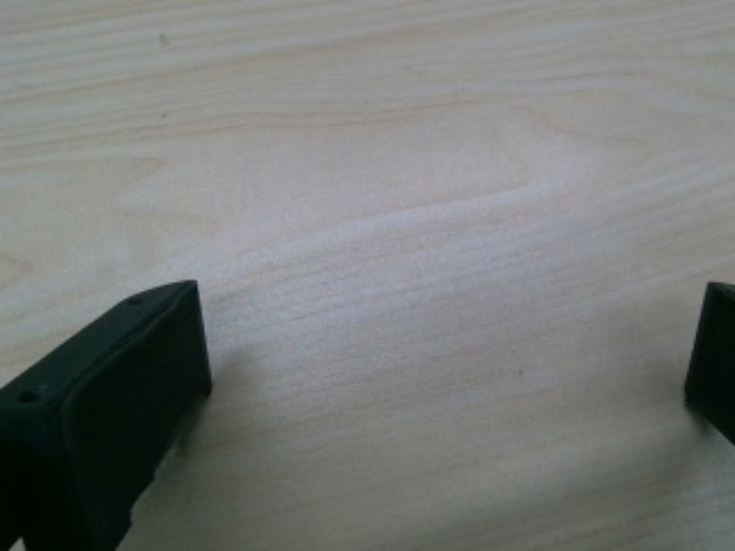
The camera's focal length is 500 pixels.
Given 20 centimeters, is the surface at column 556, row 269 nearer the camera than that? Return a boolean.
True
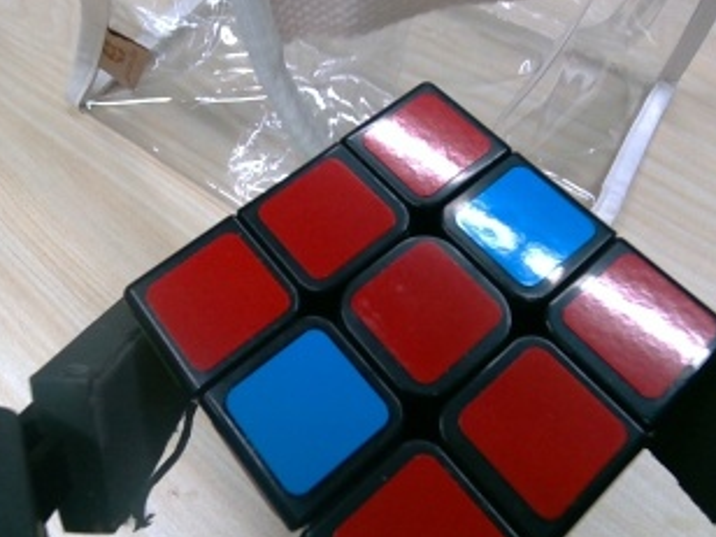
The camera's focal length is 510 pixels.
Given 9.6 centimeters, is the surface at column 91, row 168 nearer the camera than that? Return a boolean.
False
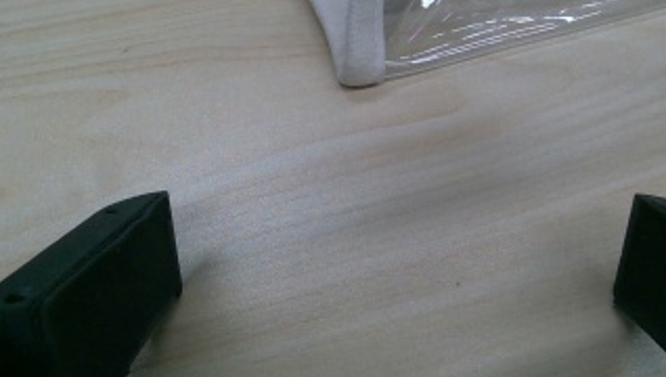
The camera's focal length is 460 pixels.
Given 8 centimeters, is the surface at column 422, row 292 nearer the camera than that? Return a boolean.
False
